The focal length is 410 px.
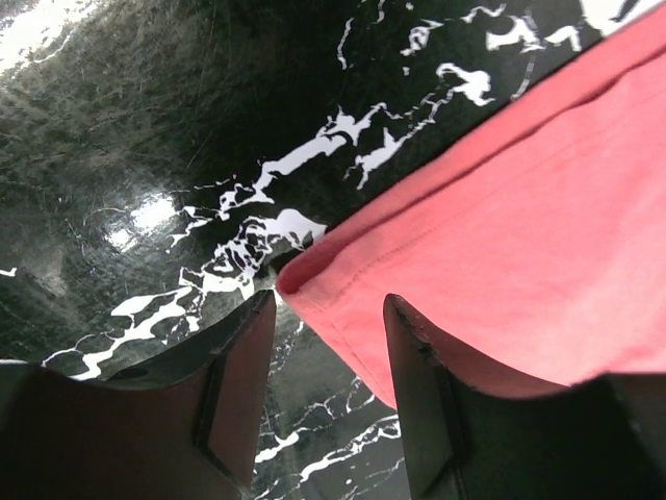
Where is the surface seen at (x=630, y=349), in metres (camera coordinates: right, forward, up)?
(0.174, 0.237, -0.056)

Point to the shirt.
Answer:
(500, 230)

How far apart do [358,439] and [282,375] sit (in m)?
0.073

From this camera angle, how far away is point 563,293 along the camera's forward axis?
0.647ft

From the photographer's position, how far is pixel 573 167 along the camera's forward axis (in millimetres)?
161

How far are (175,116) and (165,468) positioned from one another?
0.096 m

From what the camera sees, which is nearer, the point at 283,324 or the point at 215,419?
the point at 215,419

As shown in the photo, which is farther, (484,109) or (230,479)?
(484,109)

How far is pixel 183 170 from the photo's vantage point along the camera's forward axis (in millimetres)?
128

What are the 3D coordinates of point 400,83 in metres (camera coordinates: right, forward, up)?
(0.021, 0.130, 0.055)

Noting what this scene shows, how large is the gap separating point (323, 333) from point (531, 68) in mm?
127

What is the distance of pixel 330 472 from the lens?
237 mm

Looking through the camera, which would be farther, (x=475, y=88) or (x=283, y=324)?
(x=283, y=324)

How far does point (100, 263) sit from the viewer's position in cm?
13.8

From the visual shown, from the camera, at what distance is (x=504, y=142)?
148 millimetres

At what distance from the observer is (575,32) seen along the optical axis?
0.443 ft

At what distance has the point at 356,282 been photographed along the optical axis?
0.536ft

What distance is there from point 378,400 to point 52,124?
18.2cm
